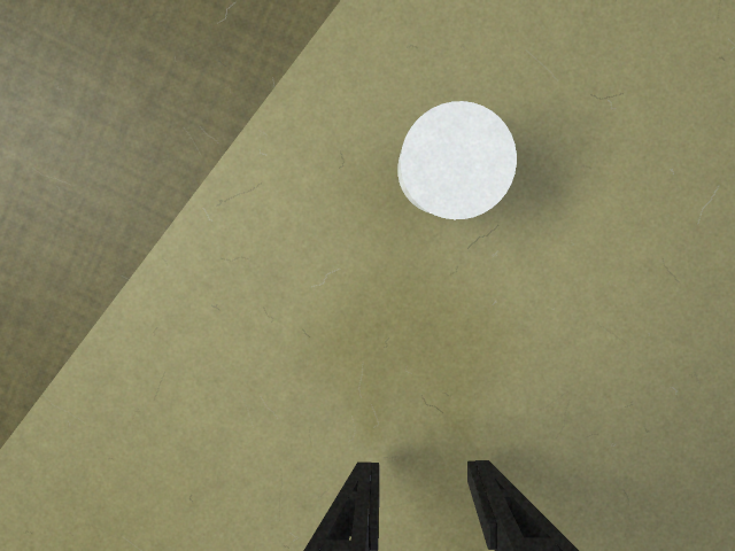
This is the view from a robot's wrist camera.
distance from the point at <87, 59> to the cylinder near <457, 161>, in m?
0.119 meters or so.

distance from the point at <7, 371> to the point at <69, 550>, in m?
0.068 meters or so.

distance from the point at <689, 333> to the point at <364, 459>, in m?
0.114 meters or so.

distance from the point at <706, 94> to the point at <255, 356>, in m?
0.161 meters or so.

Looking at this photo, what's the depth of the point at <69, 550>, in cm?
Estimated at 18.2 centimeters.

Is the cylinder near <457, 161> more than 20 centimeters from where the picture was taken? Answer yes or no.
no

